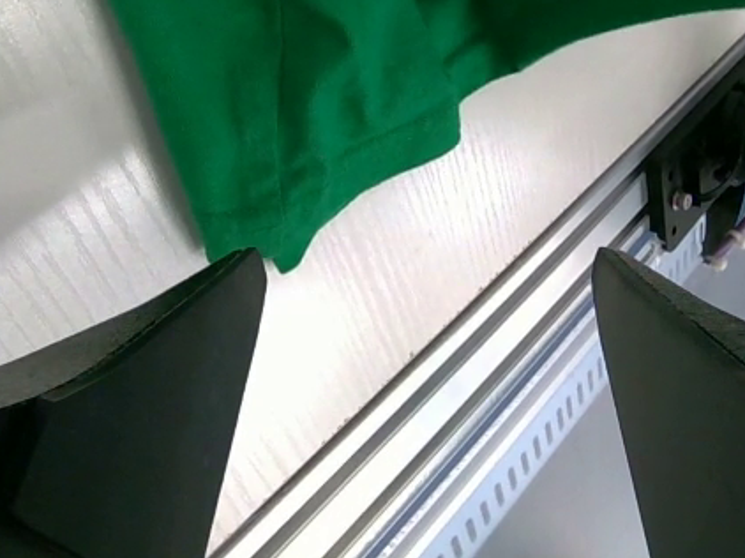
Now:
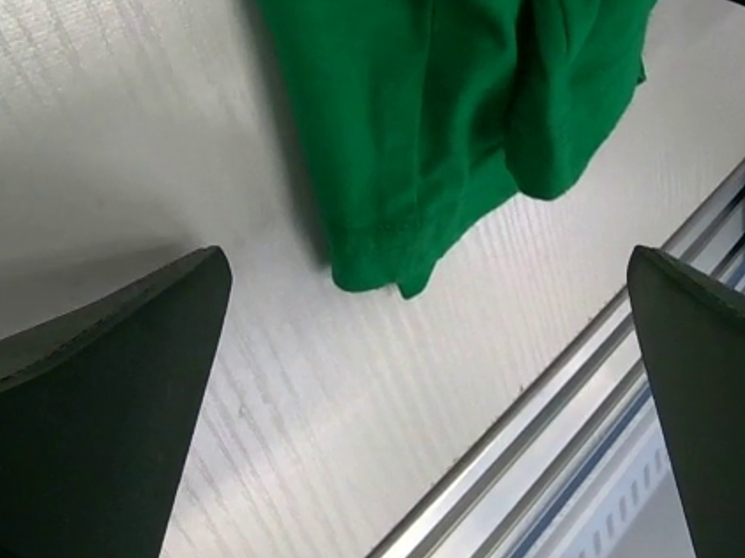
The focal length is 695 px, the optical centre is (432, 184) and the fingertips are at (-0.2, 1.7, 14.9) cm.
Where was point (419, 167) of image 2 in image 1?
[280, 157]
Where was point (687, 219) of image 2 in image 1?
[582, 193]
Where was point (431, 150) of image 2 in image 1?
[290, 143]
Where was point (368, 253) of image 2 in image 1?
[232, 233]
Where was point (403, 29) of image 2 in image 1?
[256, 31]
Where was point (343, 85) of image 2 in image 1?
[197, 85]
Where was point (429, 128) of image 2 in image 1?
[286, 122]
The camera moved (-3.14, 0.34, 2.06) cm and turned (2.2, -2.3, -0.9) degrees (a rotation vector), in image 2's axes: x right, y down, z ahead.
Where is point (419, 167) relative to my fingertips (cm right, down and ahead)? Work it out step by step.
Same point in image 1: (280, 157)
Lens distortion: small
With the camera's turn undone = (280, 157) rotated by (-2.2, 2.3, 0.9) degrees = (309, 182)
Shift in x = 309 - 419 = -110 px
Pixels from centre = 309 - 432 = -123 px
Depth = (focal length · move right - pixels from centre · move ahead) / shift = (695 · (-3.14) - (-123) · 2.06) / (-110) = (-2182.3 - (-253.38)) / (-110) = -1928.92 / (-110) = 17.5 cm
Right of the camera = (x - centre x) · depth / focal length = (419 - 432) · 17.5 / 695 = -0.3 cm
Down from the camera = (y - centre y) · depth / focal length = (167 - 184) · 17.5 / 695 = -0.4 cm
From the fingertips = (right, down, depth) - fingertips = (-0.3, -0.4, 17.5) - (-0.2, 1.7, 14.9) = (-0.1, -2.1, 2.6) cm
Between the fingers? no
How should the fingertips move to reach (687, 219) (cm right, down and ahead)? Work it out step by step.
Same point in image 1: (582, 193)
Lens distortion: small
With the camera's turn undone = (582, 193) rotated by (-2.2, 2.3, 0.9) degrees = (611, 223)
Shift in x = 611 - 687 = -76 px
Pixels from centre = 611 - 432 = 179 px
Depth = (focal length · move right - pixels from centre · move ahead) / shift = (695 · (-3.14) - 179 · 2.06) / (-76) = (-2182.3 - 368.74) / (-76) = -2551.04 / (-76) = 33.6 cm
Right of the camera = (x - centre x) · depth / focal length = (687 - 432) · 33.6 / 695 = 12.3 cm
Down from the camera = (y - centre y) · depth / focal length = (219 - 184) · 33.6 / 695 = 1.7 cm
From the fingertips = (right, down, depth) - fingertips = (12.3, 1.7, 33.6) - (-0.2, 1.7, 14.9) = (12.5, 0.0, 18.7) cm
Between the fingers? no
